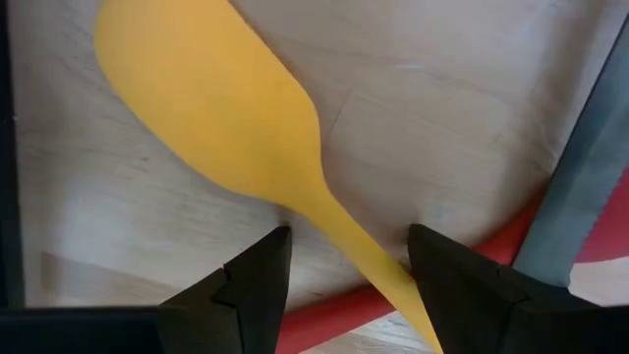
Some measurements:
| claw tip to the yellow spatula located at [211, 109] distance | 6.0cm. |
